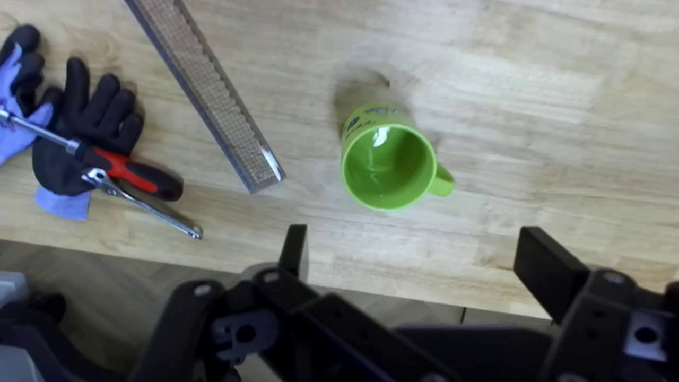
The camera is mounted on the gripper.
Query: Tell me which of the spot at (162, 338) and the spot at (152, 24) sits nearer to the lens.
Options: the spot at (162, 338) | the spot at (152, 24)
Result: the spot at (162, 338)
Query: Find the depth of the spot at (649, 240).
Options: 23.5 cm | 34.1 cm | 71.9 cm | 49.5 cm
Result: 49.5 cm
Query: How far is the spot at (396, 135) to the spot at (152, 24)?
Options: 7.3 cm | 3.8 cm | 26.9 cm | 14.0 cm
Result: 26.9 cm
Query: Looking at this photo, what's the depth of the cup at (390, 166)?
Options: 92.1 cm | 43.8 cm | 408.6 cm | 194.0 cm
Result: 43.8 cm
Query: Can you estimate how far the spot at (451, 245) is from the spot at (649, 240)?
Options: 25.0 cm | 3.6 cm | 6.9 cm | 13.1 cm
Result: 25.0 cm
Query: Estimate how far from the lens the spot at (518, 193) is.
Options: 28.9 cm | 46.6 cm
Result: 46.6 cm
Query: Estimate the camera's range to the spot at (451, 245).
Options: 18.1 cm | 49.6 cm | 30.0 cm
Result: 49.6 cm
Query: How far back from the lens is the spot at (370, 361)?
Options: 4.5 cm | 7.6 cm | 13.0 cm
Result: 7.6 cm
